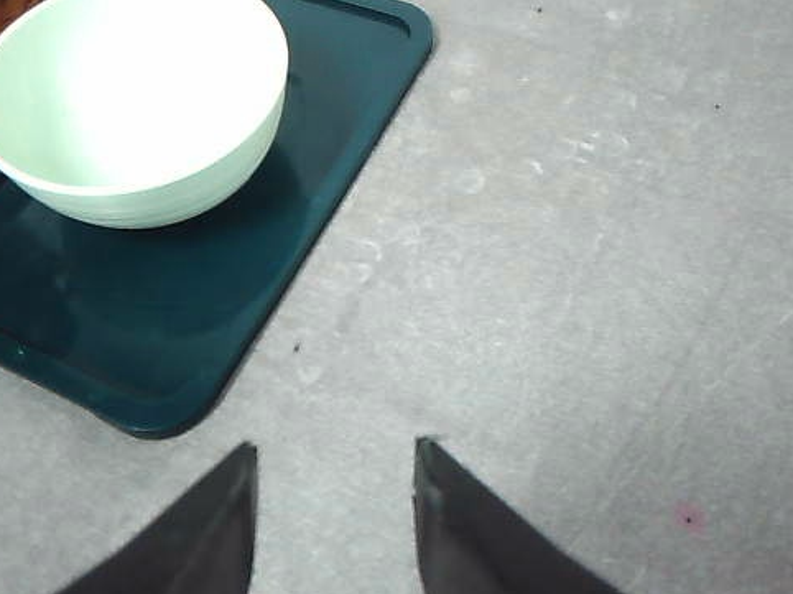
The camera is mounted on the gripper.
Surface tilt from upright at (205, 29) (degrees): 33
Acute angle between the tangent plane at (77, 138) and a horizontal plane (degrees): 43
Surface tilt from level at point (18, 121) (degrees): 66
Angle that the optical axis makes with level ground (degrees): 60
